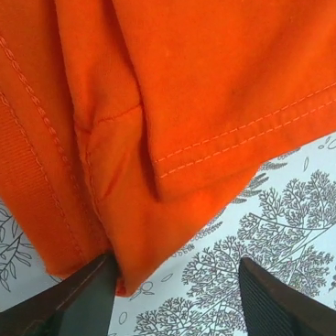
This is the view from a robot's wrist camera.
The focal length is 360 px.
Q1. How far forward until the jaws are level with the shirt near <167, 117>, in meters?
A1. around 0.027 meters

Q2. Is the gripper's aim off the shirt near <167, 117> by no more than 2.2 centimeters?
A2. no

